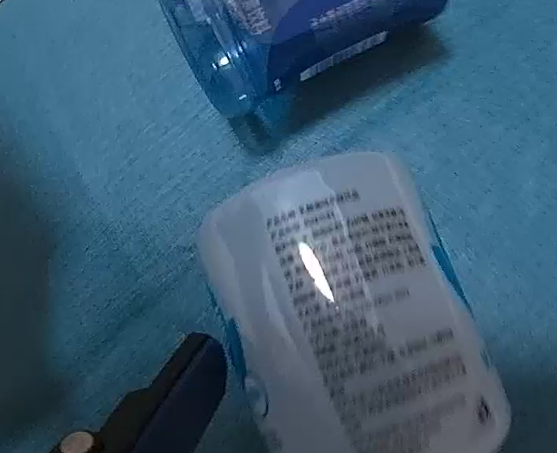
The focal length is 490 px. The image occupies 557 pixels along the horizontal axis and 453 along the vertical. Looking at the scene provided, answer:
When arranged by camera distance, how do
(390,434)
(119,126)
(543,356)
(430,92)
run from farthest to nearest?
1. (119,126)
2. (430,92)
3. (543,356)
4. (390,434)

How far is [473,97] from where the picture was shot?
16.3 centimetres

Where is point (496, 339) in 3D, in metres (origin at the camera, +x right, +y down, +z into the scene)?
(0.068, 0.037, 0.141)

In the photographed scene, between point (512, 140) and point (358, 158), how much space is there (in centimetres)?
8.0

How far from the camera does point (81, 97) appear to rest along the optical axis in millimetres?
206

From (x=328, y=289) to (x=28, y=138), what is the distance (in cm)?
18.0

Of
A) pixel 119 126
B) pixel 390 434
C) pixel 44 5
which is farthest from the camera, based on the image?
pixel 44 5

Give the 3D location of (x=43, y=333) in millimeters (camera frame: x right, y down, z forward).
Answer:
(-100, 43, 181)

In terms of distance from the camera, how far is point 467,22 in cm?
17.1

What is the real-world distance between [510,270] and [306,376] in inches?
3.43

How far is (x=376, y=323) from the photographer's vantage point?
0.311ft

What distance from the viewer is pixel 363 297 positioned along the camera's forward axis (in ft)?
0.317

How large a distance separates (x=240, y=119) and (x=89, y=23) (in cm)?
11.1

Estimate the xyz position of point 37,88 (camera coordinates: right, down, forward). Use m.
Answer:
(-0.125, -0.064, 0.216)

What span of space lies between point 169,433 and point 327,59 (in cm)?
12.4

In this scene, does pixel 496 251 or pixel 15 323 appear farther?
pixel 15 323

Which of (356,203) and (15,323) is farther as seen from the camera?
(15,323)

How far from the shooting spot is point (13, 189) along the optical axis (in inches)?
7.99

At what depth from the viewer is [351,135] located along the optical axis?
6.68 inches

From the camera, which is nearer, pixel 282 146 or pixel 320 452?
pixel 320 452

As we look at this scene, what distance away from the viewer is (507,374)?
13.7 centimetres

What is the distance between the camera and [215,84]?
14.9 centimetres

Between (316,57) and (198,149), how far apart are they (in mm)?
59
